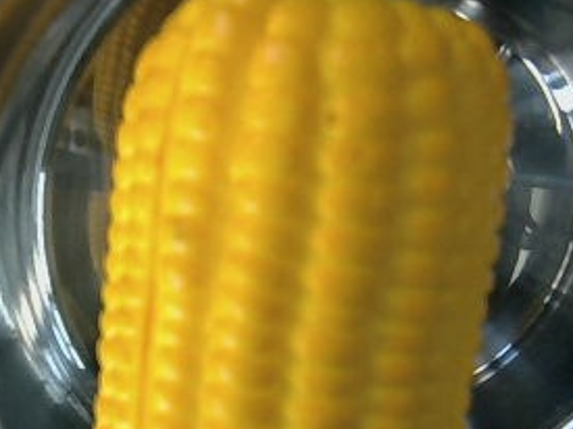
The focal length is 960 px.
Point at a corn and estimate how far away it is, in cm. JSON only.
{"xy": [311, 165], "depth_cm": 10.9}
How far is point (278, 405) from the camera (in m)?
0.117
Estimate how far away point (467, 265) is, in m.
0.117
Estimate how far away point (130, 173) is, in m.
0.123
